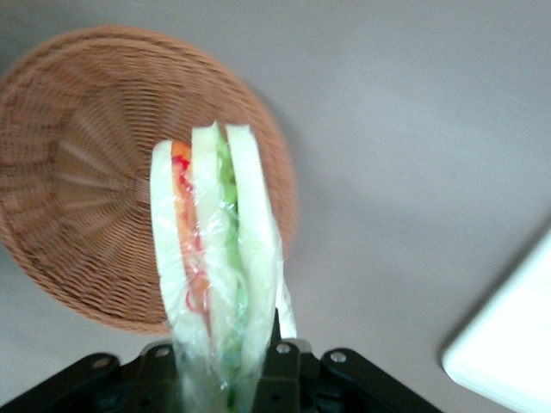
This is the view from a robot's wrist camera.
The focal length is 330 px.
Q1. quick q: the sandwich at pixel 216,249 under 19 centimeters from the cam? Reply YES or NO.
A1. YES

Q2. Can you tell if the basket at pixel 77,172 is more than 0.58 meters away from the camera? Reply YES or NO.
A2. NO

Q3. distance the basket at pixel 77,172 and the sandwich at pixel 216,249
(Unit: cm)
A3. 26.9 centimeters

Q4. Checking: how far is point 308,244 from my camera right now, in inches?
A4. 14.1 inches

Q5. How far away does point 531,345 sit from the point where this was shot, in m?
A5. 0.384 meters

